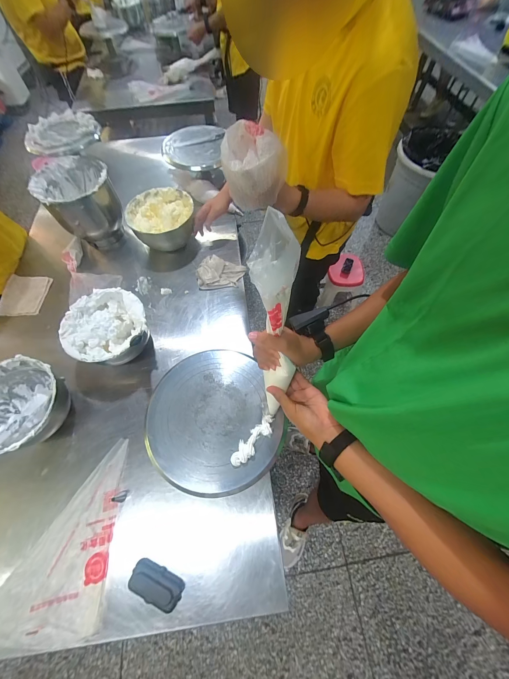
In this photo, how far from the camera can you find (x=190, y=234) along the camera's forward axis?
0.857m

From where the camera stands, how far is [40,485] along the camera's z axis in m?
0.592

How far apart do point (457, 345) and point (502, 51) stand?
2.692 m

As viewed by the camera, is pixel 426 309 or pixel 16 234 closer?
pixel 426 309

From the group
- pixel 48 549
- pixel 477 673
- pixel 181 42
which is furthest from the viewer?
pixel 181 42

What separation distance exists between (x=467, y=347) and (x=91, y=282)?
0.911 m

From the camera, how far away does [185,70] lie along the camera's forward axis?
1410 mm

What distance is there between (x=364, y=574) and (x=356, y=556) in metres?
0.063

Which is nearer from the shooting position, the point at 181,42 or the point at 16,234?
the point at 16,234

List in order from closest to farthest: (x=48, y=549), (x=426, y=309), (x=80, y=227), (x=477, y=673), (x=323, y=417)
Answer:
(x=426, y=309) → (x=323, y=417) → (x=48, y=549) → (x=80, y=227) → (x=477, y=673)

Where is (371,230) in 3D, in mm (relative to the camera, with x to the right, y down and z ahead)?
(892, -825, 1921)

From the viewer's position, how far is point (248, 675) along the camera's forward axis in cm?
95.4

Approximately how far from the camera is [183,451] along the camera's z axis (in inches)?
19.65

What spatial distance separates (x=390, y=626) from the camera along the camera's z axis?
3.279ft

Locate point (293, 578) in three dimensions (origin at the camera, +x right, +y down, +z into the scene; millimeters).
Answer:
(168, 1020, 1080)

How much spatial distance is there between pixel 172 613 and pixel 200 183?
1.246 m

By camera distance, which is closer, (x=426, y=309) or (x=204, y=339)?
(x=426, y=309)

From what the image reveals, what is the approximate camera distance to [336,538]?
1.134 metres

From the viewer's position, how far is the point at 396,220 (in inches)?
73.68

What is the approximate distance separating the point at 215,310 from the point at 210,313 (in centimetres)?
1.9

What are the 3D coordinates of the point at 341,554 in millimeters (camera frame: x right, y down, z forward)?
(381, 941, 1104)

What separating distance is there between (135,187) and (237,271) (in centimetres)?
71.7

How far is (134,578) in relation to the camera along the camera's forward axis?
1.653ft
